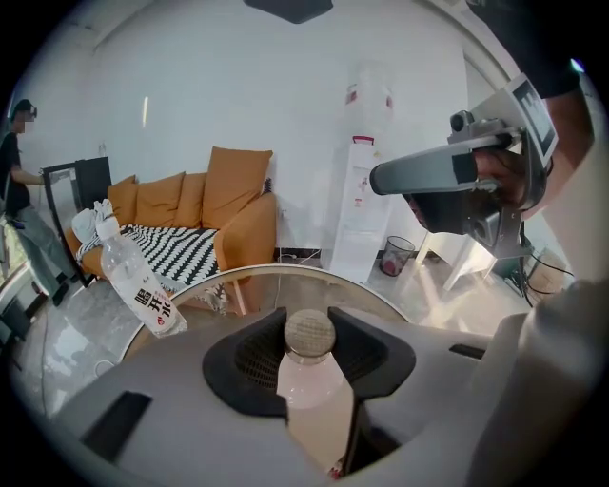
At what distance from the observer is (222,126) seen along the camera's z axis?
744 millimetres

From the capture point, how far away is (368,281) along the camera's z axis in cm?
112.5

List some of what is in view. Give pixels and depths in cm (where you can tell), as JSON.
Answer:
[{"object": "round table", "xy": [264, 285]}, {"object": "orange sofa", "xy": [238, 205], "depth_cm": 77.9}, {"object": "black-and-white striped blanket", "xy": [181, 252], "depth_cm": 55.2}, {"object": "clear plastic water bottle", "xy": [133, 282]}, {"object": "small dark waste bin", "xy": [397, 255], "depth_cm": 109.7}]

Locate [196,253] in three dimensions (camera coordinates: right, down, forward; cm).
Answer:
(-50.7, 5.3, 56.6)

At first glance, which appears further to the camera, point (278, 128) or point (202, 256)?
point (278, 128)

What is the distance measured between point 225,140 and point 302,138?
0.529 meters

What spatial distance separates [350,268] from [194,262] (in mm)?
934

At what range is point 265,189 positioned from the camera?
979mm

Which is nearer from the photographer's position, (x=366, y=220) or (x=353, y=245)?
(x=366, y=220)

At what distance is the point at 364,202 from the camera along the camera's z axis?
755mm

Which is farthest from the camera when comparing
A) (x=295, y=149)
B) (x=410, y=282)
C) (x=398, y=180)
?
(x=410, y=282)

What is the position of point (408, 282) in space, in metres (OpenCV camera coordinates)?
(0.920, 0.371, 1.114)

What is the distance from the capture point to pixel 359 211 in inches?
30.79

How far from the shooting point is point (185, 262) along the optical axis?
1.670ft

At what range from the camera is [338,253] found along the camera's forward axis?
3.015ft

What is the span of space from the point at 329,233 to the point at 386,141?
0.806 m

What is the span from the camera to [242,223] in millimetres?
457

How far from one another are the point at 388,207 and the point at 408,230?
709 millimetres
